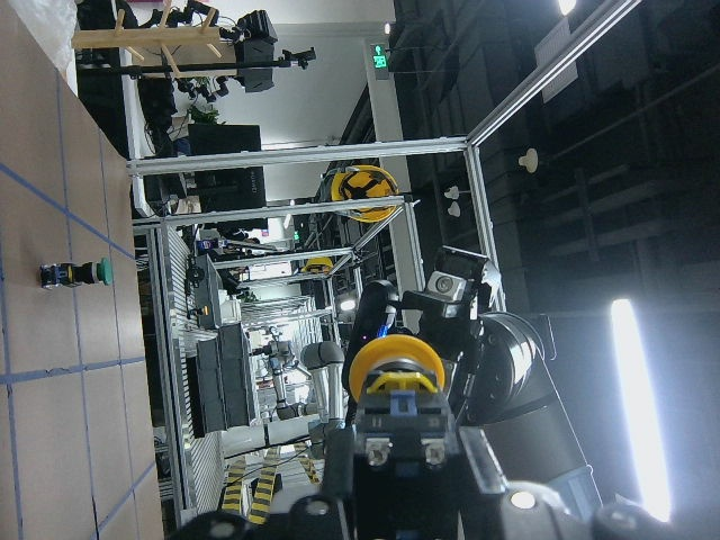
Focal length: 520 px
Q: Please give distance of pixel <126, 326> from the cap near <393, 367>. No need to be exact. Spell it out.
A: Forty-one inches
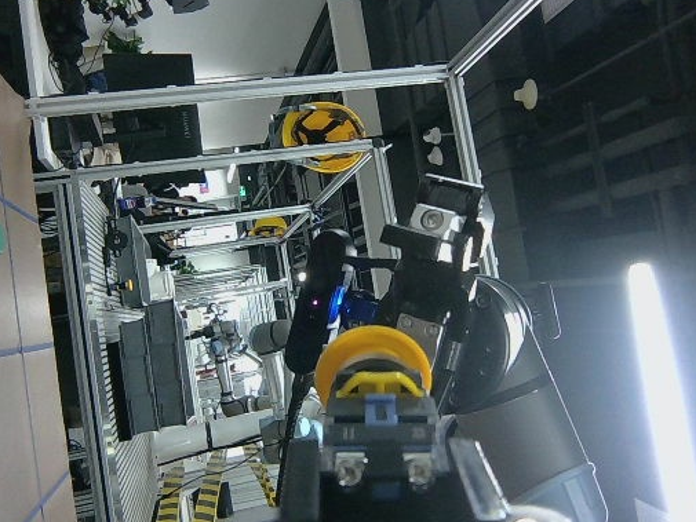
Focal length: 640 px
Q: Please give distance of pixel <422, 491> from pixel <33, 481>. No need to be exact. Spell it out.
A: Forty inches
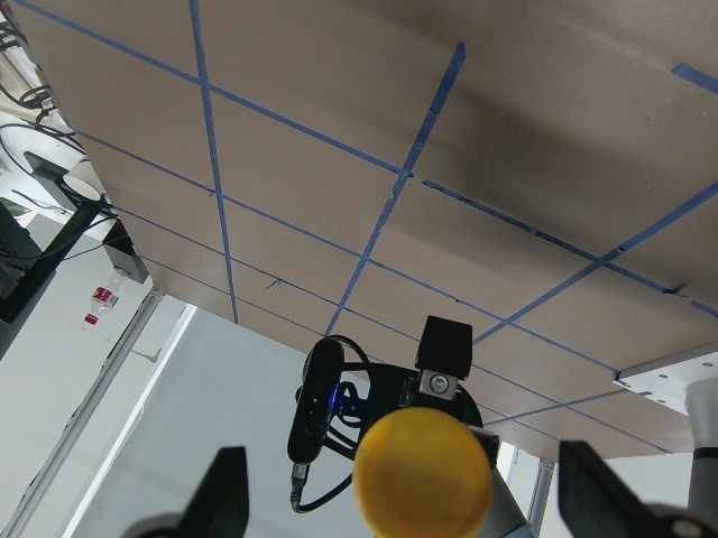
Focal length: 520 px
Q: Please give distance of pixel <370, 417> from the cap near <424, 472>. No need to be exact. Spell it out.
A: Seven inches
